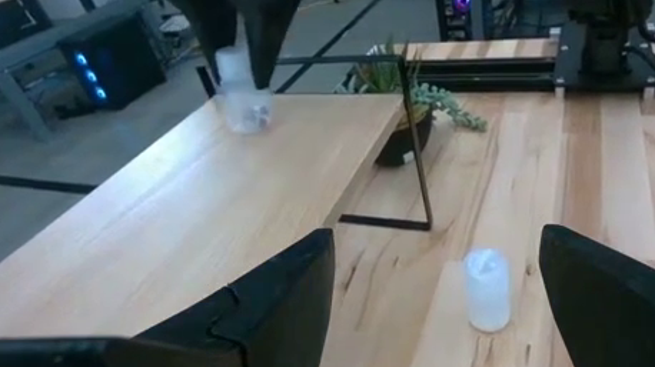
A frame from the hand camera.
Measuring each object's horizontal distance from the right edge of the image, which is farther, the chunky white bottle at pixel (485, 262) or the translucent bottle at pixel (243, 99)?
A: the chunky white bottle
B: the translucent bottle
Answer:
B
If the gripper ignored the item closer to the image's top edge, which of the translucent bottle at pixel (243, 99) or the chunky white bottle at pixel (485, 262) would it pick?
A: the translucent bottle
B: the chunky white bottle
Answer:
B
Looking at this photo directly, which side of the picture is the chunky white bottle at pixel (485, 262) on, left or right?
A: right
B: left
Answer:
A
